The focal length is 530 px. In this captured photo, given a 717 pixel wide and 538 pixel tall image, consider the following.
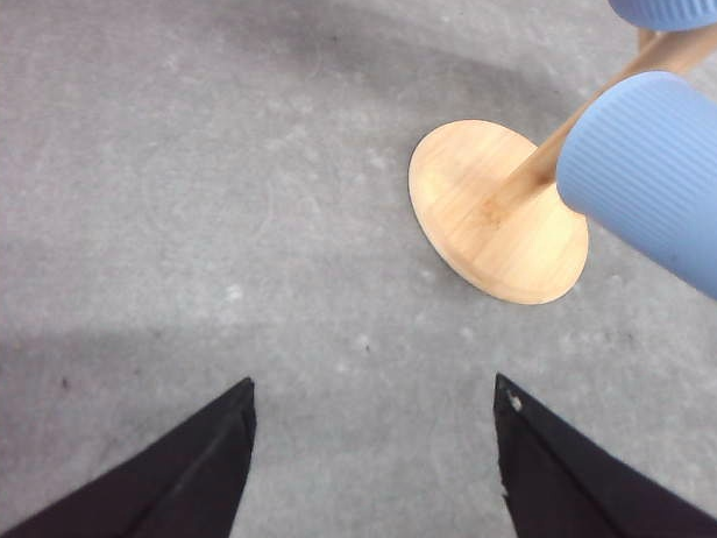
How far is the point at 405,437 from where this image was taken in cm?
28.7

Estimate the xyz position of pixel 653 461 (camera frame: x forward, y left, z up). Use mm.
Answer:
(349, -197, -128)

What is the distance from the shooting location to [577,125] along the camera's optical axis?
0.253 m

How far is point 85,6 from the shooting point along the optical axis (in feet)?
1.075

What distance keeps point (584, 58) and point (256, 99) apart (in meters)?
0.383

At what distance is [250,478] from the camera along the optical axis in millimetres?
248

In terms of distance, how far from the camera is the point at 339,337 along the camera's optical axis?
298mm

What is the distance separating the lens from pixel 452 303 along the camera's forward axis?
0.340 meters

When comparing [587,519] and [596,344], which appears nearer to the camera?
[587,519]

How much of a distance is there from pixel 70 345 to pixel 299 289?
11.4 cm

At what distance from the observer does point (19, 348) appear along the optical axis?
0.235 meters

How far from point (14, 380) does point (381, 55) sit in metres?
0.332

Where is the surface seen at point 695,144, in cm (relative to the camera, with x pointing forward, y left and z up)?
(21.7, -14.1, 5.2)

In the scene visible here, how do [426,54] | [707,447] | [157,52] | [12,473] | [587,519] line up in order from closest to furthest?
[587,519], [12,473], [157,52], [707,447], [426,54]

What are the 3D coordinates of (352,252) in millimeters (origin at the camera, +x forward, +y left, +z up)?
(327, 4, 10)

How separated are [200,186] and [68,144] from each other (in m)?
0.069

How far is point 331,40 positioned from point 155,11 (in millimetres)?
124

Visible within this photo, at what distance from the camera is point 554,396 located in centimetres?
34.0

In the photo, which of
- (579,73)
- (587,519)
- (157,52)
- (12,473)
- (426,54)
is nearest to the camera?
(587,519)

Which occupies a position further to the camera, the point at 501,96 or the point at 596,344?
the point at 501,96

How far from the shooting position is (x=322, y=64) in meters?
0.389

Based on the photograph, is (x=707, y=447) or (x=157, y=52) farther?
(x=707, y=447)

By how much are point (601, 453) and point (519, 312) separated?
27.7cm
